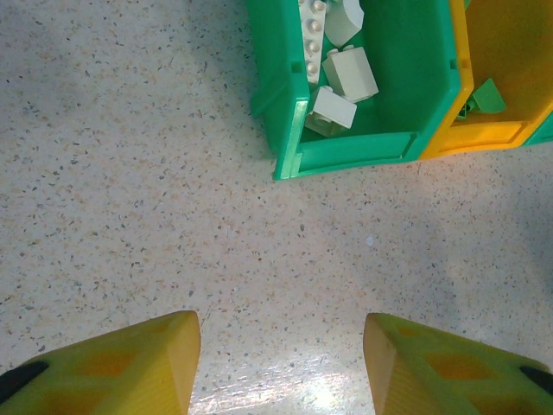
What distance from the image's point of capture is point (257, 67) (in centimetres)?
24.5

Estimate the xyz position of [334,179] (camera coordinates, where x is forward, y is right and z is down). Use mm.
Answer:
(274, 47, -22)

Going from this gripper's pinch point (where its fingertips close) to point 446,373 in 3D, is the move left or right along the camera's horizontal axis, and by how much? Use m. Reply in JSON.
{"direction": "right", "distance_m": 0.035}

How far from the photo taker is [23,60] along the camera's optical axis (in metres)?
0.20

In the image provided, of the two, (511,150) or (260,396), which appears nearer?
(260,396)

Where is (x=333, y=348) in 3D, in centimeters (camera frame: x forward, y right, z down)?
(26.8, 4.5, 11.3)

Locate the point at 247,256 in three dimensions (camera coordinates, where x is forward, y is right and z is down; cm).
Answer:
(24.7, -2.1, 3.6)

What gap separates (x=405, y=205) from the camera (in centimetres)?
29.8

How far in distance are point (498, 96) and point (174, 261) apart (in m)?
0.30

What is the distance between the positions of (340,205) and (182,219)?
12.5cm

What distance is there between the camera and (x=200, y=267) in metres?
0.23

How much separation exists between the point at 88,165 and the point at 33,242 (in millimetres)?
56

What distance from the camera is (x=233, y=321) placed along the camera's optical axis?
24.2 cm

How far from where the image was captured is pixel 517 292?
1.128 ft

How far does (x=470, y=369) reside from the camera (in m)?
0.07

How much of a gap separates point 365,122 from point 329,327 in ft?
0.56

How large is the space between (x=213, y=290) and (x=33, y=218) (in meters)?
0.12

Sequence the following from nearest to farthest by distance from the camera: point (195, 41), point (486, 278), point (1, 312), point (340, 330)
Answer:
point (1, 312) < point (195, 41) < point (340, 330) < point (486, 278)

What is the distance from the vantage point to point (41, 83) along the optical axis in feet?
0.67

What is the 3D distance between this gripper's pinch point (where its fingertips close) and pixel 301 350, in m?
0.18

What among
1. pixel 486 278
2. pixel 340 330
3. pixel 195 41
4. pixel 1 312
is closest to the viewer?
pixel 1 312

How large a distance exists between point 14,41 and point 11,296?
152 mm

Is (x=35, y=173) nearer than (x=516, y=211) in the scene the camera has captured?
Yes

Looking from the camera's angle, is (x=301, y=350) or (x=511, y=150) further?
(x=511, y=150)

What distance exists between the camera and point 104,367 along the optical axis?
68 millimetres

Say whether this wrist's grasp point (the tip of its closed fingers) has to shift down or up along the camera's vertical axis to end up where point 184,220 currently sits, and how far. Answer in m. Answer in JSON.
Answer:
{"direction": "up", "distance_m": 0.025}

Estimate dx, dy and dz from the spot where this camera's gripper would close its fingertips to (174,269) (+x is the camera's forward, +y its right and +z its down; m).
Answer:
(0.136, -0.071, 0.008)
